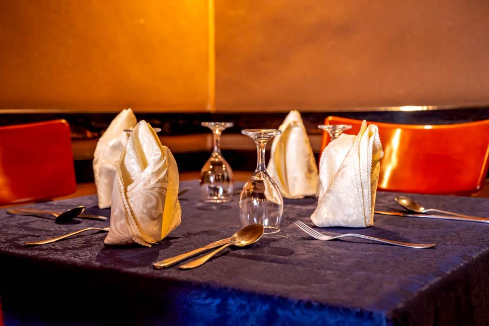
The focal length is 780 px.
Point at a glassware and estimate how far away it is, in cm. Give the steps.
Pixel: (261, 189)
Edge pixels: (260, 129), (265, 232)
Apparent size = sqrt((265 - 260)^2 + (232 - 129)^2) = 103 px
Physical size ≈ 14.7 cm
Distance = focal length * physical size / apparent size = 780 * 14.7 / 103 = 111.3 cm
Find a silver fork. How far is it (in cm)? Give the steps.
Pixel: (362, 236)
Edge pixels: (294, 222), (433, 246)
Apparent size = sqrt((433 - 294)^2 + (246 - 222)^2) = 141 px
Physical size ≈ 19.1 cm
Distance = focal length * physical size / apparent size = 780 * 19.1 / 141 = 105.7 cm
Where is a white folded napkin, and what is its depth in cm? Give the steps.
Pixel: (145, 191)
Edge pixels: (139, 243), (151, 126)
Apparent size = sqrt((151 - 139)^2 + (243 - 126)^2) = 118 px
Physical size ≈ 15.6 cm
Distance = focal length * physical size / apparent size = 780 * 15.6 / 118 = 103.1 cm
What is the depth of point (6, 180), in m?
1.560
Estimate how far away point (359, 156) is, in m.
1.134
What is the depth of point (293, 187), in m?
1.423
